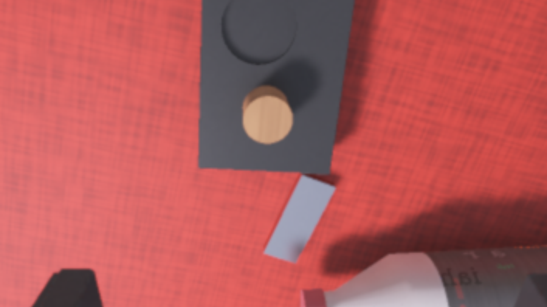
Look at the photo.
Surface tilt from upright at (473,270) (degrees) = 13 degrees
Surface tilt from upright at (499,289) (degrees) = 35 degrees
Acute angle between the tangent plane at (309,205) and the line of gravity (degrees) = 90 degrees
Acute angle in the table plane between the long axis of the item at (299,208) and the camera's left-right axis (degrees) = 67 degrees
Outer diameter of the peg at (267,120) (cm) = 2.4 cm
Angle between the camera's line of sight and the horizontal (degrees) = 67 degrees
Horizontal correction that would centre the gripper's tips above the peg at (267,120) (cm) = 0.2 cm
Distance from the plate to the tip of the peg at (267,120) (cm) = 2.0 cm
